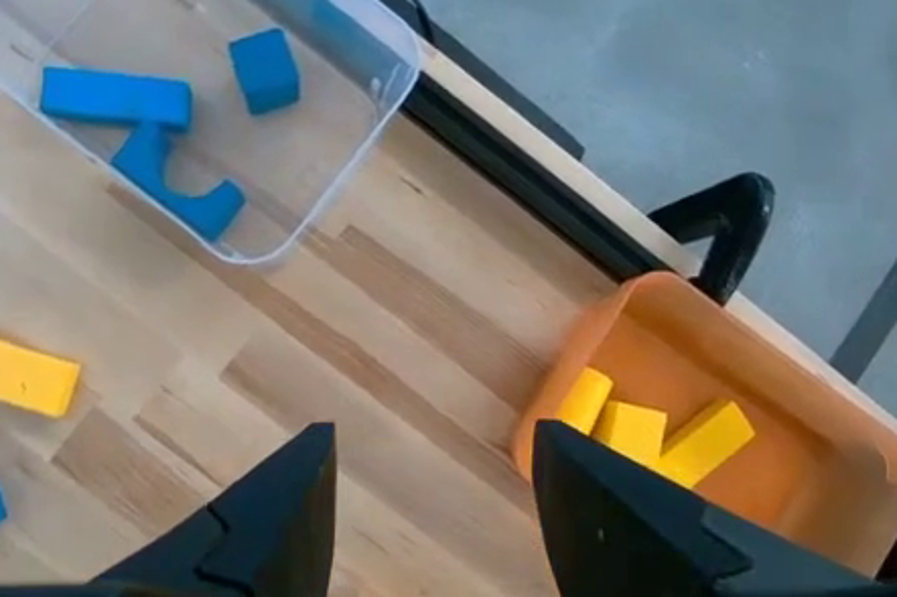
Input: If a laser pointer held at the plain cube near (266, 68) put its dot on the yellow bar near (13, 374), in which direction across the image was it shining, left or right?
Output: left
Input: If objects were handed over in order from the top of the image to the bottom, which of the yellow bar or the plain cube near (266, 68) would be handed over last?
Output: the yellow bar
Input: If I poke the yellow bar on its right side, will it slide toward the centre of the photo?
Output: no
Input: To get the orange tray near (824, 478) more centred, should the arm rotate the camera a bit right?
Output: yes
